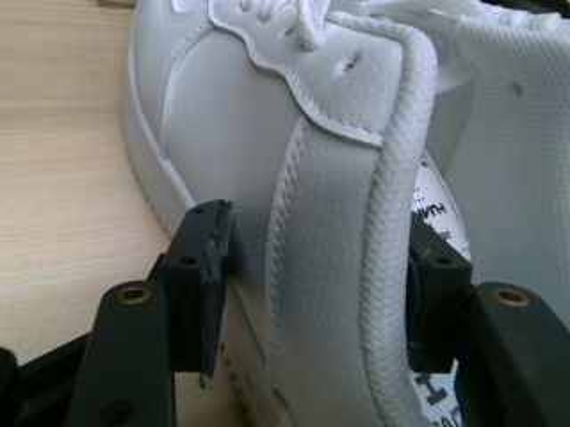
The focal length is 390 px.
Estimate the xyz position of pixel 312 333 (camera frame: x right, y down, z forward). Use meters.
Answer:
(0.006, 0.026, 0.083)

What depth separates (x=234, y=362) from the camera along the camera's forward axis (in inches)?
4.71

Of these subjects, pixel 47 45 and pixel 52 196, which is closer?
pixel 52 196

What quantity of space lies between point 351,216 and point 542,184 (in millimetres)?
66

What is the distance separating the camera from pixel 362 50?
0.070 m

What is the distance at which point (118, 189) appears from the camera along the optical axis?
156mm

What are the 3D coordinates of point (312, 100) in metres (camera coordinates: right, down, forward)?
(0.006, -0.024, 0.083)

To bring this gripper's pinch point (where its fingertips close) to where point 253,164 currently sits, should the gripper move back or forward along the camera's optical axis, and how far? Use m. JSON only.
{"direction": "back", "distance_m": 0.020}

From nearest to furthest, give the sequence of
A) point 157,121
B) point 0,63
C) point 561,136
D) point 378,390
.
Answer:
point 378,390, point 561,136, point 157,121, point 0,63

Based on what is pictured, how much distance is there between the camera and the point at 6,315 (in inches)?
4.66

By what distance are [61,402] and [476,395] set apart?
0.069 meters

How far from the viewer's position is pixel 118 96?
0.183 meters

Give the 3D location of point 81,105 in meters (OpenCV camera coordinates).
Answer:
(-0.095, -0.050, 0.174)

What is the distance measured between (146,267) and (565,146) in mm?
134

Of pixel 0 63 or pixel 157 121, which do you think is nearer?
pixel 157 121

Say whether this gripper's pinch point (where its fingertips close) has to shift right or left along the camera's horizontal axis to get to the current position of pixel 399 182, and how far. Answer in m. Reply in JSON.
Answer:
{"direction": "right", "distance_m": 0.018}

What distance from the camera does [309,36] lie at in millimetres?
78

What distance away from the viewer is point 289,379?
9.3 centimetres

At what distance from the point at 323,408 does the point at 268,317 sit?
0.91 inches

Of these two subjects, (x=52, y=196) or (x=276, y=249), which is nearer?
(x=276, y=249)

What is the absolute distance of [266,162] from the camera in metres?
0.086

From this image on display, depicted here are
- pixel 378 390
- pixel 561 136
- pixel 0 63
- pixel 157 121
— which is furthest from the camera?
pixel 0 63

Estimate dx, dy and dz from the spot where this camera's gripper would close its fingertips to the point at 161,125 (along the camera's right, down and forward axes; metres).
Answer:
(-0.046, -0.038, 0.017)

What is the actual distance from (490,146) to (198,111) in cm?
8.9

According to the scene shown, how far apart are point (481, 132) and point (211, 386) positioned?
0.380 ft

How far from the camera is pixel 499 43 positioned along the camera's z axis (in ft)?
0.346

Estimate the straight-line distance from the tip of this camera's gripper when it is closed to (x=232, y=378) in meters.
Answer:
0.051
